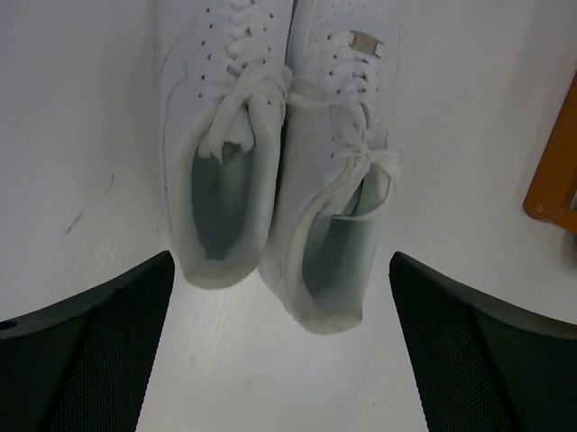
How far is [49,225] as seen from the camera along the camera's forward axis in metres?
0.278

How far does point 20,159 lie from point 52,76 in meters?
0.068

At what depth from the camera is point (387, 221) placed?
33.8cm

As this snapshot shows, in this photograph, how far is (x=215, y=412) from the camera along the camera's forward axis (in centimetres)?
32.9

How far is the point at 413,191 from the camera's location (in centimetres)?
33.9

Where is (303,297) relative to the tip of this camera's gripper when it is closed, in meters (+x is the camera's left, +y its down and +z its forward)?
(-0.012, 0.031, 0.069)

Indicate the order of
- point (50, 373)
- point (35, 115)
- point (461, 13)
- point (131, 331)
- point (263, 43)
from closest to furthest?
point (50, 373)
point (131, 331)
point (263, 43)
point (35, 115)
point (461, 13)

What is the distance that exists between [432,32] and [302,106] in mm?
184

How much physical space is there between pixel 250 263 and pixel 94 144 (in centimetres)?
17.0

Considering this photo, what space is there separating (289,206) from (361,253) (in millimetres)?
56

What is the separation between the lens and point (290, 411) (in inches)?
13.59

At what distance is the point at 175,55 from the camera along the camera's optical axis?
0.743ft

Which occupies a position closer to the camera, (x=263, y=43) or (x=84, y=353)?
(x=84, y=353)

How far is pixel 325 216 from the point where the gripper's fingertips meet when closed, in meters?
0.075

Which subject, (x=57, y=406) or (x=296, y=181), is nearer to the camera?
(x=57, y=406)

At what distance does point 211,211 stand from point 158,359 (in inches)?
6.88

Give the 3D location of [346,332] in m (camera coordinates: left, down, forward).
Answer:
(-0.056, 0.112, 0.345)

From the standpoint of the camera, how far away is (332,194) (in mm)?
208

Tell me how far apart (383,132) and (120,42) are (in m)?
0.212

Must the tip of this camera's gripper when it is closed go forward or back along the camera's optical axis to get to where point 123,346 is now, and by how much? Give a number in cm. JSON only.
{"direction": "back", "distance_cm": 4.7}

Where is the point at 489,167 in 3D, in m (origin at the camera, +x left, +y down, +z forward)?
(-0.202, -0.051, 0.354)

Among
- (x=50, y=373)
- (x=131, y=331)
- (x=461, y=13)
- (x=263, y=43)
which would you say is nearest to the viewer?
(x=50, y=373)

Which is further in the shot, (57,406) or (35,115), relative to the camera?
(35,115)

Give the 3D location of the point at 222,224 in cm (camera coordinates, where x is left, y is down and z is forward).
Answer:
(4.1, 0.4, 21.5)

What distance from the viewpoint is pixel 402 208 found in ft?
1.114

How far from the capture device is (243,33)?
0.694 ft

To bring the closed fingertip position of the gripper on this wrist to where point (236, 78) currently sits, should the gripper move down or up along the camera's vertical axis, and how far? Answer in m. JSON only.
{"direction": "up", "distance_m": 0.098}
